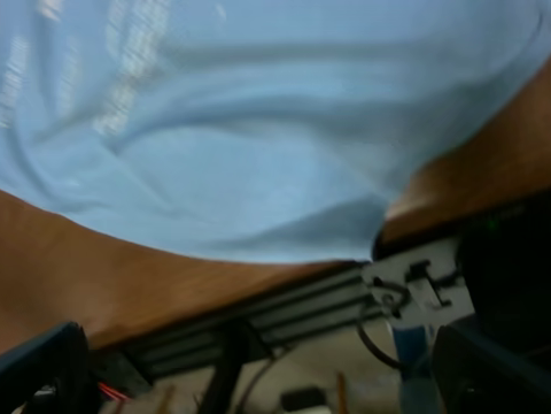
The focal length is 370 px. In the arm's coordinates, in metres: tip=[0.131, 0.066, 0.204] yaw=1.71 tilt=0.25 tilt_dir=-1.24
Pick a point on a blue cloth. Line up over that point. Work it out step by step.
Blue cloth: at (220, 127)
Where the gripper would land: (331, 124)
Offset right in the picture ≈ -0.089 m
Offset up in the picture ≈ -0.010 m
Picture right, in the arm's axes = (cos(yaw), sin(yaw)) = (cos(1.71), sin(1.71)) = (-0.139, 0.990)
Picture up, in the arm's axes = (-sin(yaw), cos(yaw)) = (-0.990, -0.139)
Move = offset right · picture right + offset up · picture up = -0.089 · (-0.139, 0.990) + (-0.010) · (-0.990, -0.139) = (0.022, -0.087) m
Goal = tip + move = (0.131, 0.066) + (0.022, -0.087) = (0.153, -0.021) m
Length of the move = √(0.022² + (-0.087)²) = 0.090 m
Lined up already (within 0.02 m)? 0.090 ≥ 0.02, so no
